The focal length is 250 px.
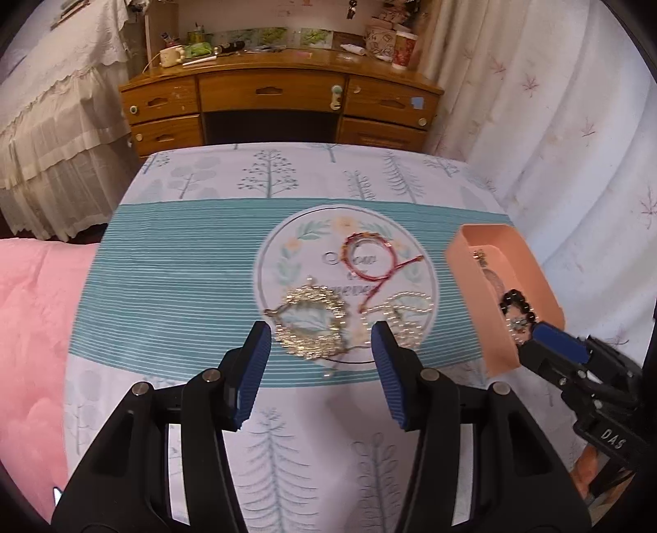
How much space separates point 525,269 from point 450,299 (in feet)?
0.48

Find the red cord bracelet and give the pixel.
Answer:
[368,263]

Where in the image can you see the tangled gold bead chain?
(310, 324)

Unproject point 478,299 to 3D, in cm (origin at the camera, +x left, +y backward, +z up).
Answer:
(-17.1, -23.6, -4.5)

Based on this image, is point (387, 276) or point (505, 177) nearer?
point (387, 276)

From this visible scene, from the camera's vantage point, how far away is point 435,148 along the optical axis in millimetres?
791

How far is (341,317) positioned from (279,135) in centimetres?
80.5

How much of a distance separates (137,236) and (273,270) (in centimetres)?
19.3

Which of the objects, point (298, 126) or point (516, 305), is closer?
point (516, 305)

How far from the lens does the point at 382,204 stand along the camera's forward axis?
0.34 m

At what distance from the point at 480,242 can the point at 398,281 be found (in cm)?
15.6

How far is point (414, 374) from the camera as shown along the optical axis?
0.07 meters

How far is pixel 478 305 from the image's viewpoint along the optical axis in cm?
23.6

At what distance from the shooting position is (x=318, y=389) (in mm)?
196

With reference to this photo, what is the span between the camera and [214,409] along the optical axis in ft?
0.20

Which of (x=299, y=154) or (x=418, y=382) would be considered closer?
(x=418, y=382)

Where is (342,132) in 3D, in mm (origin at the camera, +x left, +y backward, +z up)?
(-73, -831, 456)

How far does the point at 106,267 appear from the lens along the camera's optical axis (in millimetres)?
231

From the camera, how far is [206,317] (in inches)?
8.70
